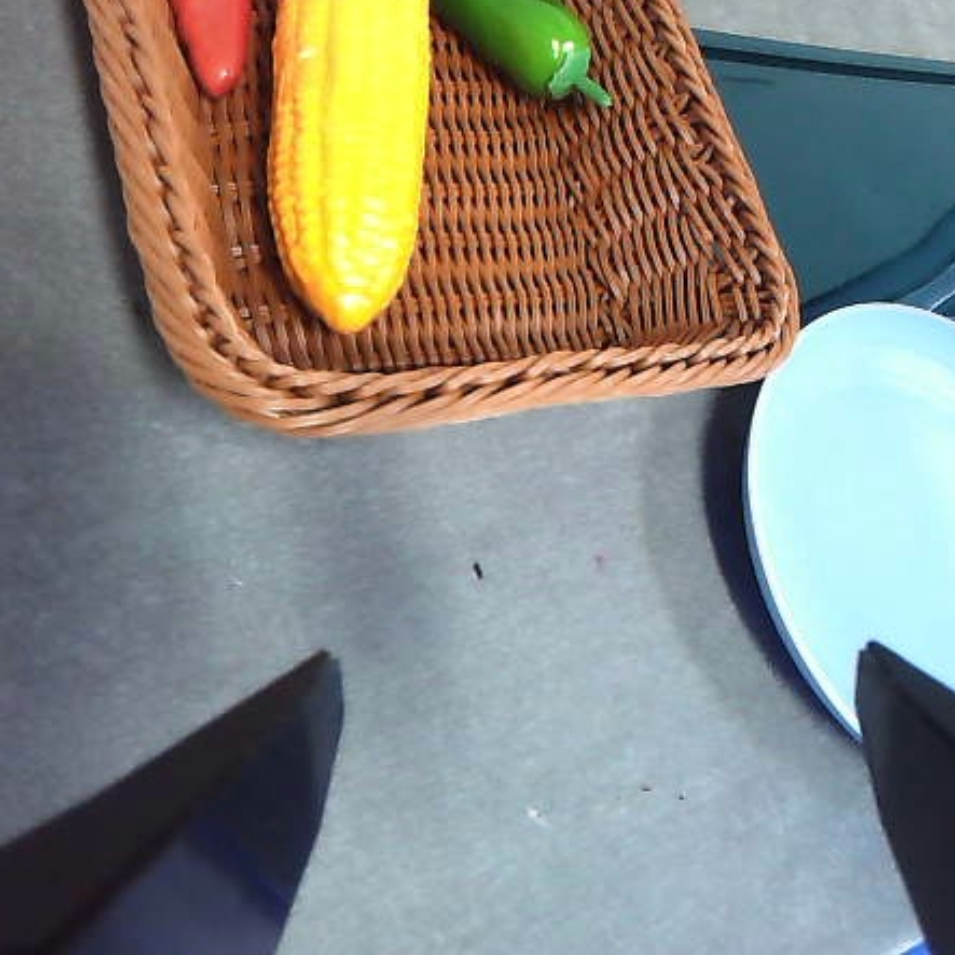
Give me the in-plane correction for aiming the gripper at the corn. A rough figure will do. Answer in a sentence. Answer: To line the gripper up with the corn, it should move 72 millimetres left and 59 millimetres up.
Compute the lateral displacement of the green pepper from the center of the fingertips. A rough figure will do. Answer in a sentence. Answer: I need to move sideways to line up with the green pepper, and the move is 36 millimetres left.
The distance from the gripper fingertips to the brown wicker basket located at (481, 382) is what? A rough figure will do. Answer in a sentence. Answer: The distance separating the brown wicker basket from the fingertips is 144 millimetres.
